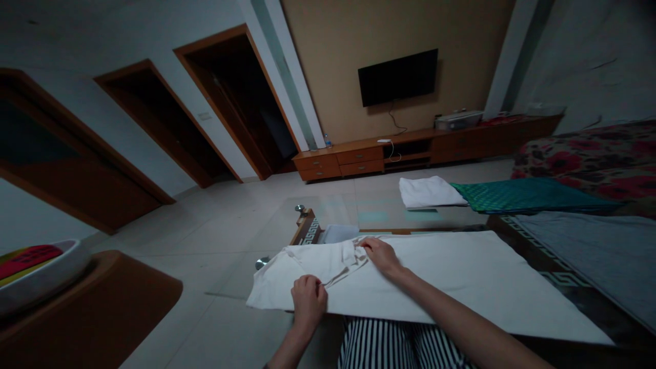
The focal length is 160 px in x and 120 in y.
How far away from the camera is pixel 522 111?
1483mm

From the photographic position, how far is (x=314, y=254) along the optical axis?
20.41 inches

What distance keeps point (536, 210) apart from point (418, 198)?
33.2 cm

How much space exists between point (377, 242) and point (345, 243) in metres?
0.135

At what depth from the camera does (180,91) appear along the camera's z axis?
185.0 cm

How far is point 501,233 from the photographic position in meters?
0.686

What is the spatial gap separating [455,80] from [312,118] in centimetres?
153.7

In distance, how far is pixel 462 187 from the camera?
0.680 meters

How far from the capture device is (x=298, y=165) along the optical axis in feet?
6.292

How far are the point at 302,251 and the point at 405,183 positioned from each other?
1.966ft

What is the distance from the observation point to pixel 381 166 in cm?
184.6

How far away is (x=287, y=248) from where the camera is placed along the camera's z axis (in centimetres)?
55.0

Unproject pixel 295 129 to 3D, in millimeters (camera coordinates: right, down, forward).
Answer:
(-427, -995, 1972)

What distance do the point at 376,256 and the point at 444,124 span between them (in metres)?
2.022

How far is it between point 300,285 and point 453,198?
0.621 meters

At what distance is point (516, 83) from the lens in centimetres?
144.0

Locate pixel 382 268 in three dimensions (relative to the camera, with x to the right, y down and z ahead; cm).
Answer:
(12.2, 24.5, 37.5)

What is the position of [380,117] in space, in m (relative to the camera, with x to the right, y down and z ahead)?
(0.599, -1.144, 1.898)
